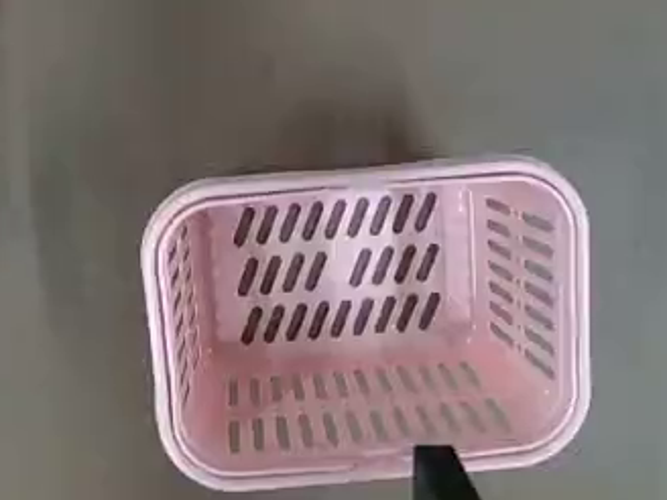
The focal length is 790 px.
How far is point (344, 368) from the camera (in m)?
0.63
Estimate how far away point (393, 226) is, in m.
0.64
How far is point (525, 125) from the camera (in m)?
0.62
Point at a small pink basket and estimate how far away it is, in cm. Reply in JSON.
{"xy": [344, 318], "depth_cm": 64.5}
